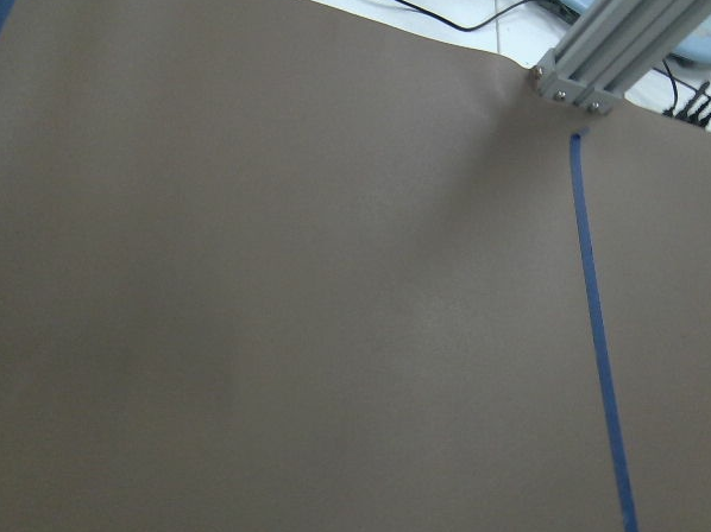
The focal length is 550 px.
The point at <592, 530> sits 0.309 metres from the camera.
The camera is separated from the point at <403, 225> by 0.355 metres.
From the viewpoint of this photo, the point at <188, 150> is 0.330 metres away.
